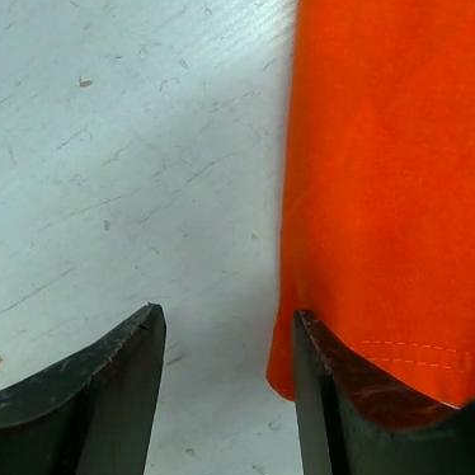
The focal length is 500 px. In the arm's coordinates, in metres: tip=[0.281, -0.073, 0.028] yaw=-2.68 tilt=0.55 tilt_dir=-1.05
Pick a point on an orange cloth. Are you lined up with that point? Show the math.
Orange cloth: pixel (471, 226)
Spot straight below the gripper: (229, 296)
Error right in the image ≈ 0.074 m
Error up in the image ≈ 0.026 m
Image right, in the arm's axes = (cos(yaw), sin(yaw)) = (cos(-2.68), sin(-2.68)) = (-0.895, -0.445)
Image up, in the arm's axes = (-sin(yaw), cos(yaw)) = (0.445, -0.895)
Move = error right × image right + error up × image up = 0.074 × (-0.895, -0.445) + 0.026 × (0.445, -0.895) = (-0.055, -0.056) m
Target = tip + move = (0.281, -0.073) + (-0.055, -0.056) = (0.226, -0.129) m
Length of the move = √((-0.055)² + (-0.056)²) = 0.078 m
Lined up (within 0.02 m)? 0.078 ≥ 0.02, so no
